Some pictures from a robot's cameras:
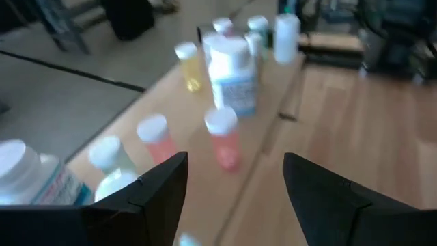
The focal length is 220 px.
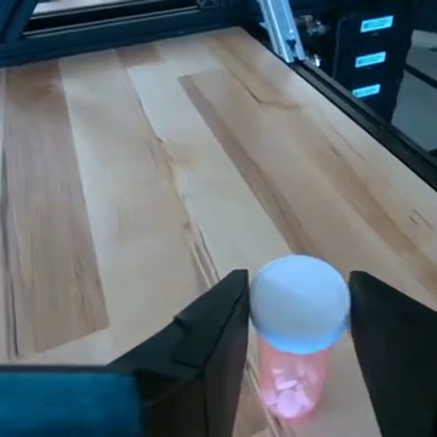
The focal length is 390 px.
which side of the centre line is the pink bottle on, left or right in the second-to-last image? left
